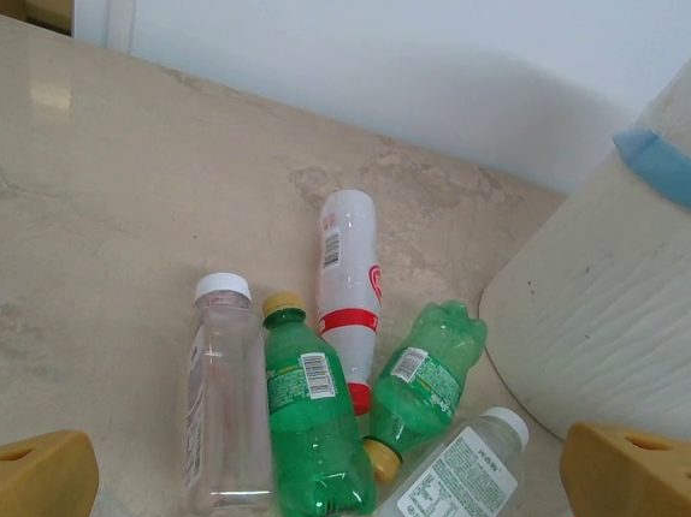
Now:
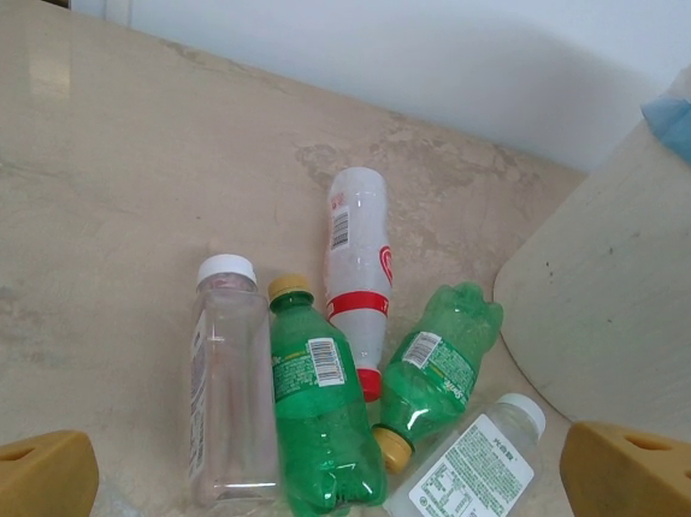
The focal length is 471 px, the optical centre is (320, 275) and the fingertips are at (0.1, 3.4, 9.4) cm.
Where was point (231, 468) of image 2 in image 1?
[227, 477]
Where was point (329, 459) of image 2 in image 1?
[320, 470]
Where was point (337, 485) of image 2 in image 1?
[328, 493]
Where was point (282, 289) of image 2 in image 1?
[275, 306]
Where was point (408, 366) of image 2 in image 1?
[396, 380]
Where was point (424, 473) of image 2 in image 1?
[411, 483]
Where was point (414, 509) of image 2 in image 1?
out of view
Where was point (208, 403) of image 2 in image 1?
[205, 415]
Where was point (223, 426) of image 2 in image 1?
[218, 438]
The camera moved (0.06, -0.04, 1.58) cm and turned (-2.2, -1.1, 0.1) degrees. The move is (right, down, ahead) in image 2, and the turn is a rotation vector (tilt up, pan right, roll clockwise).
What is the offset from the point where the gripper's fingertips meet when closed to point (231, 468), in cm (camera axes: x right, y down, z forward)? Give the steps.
Match in image 1: (227, 477)
Lens distortion: small
With the camera's turn undone = (227, 477) rotated by (2.2, 1.1, -0.1) degrees = (238, 455)
Parallax in y = 455 - 468 = -13 px
Pixels from centre = 455 - 275 = 180 px
Depth = (focal length · move down - pixels from centre · move ahead) / parallax = (471 · (-0.04) - 180 · 1.58) / (-13) = (-18.84 - 284.4) / (-13) = -303.24 / (-13) = 23.3 cm
Right of the camera = (x - centre x) · depth / focal length = (231 - 320) · 23.3 / 471 = -4.4 cm
Down from the camera = (y - centre y) · depth / focal length = (468 - 275) · 23.3 / 471 = 9.5 cm
From the fingertips = (right, down, depth) - fingertips = (-4.4, 9.5, 23.3) - (0.1, 3.4, 9.4) = (-4.5, 6.1, 13.9) cm
If I closed now, would that point be between the fingertips? no
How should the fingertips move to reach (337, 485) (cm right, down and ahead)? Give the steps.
Match in image 1: (328, 493)
Lens distortion: small, but the shift is too small to rely on once the turn is undone
Depth ≈ 25.7 cm
Right of the camera = (x - centre x) · depth / focal length = (337 - 320) · 25.7 / 471 = 0.9 cm
Down from the camera = (y - centre y) · depth / focal length = (485 - 275) · 25.7 / 471 = 11.5 cm
From the fingertips = (right, down, depth) - fingertips = (0.9, 11.5, 25.7) - (0.1, 3.4, 9.4) = (0.8, 8.1, 16.3) cm
If I closed now, would that point be between the fingertips? no
